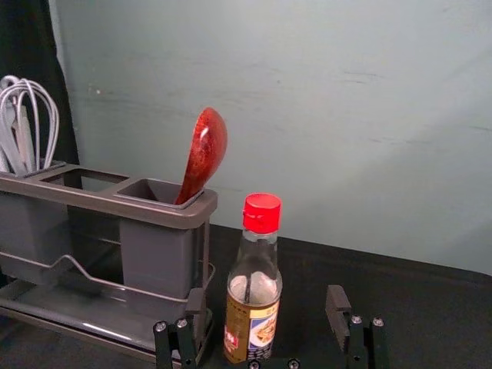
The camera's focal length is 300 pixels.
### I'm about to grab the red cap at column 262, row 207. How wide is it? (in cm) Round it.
roughly 3 centimeters

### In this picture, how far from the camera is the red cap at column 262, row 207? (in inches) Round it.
roughly 9 inches

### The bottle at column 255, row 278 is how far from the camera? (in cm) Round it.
roughly 24 centimeters

